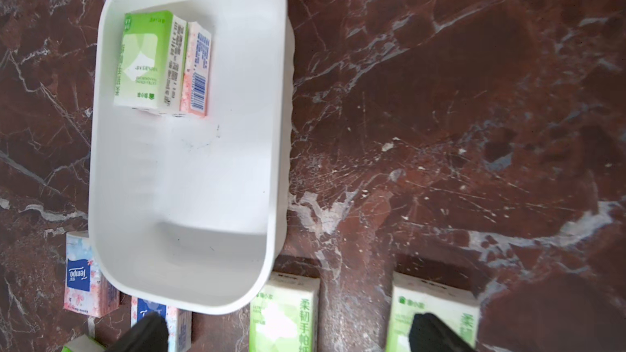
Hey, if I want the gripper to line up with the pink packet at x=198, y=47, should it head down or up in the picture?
up
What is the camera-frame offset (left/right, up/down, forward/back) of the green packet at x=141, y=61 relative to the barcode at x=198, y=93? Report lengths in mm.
left by 35 millimeters, up by 16 millimeters and back by 30 millimeters
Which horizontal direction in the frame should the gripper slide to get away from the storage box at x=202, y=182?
right
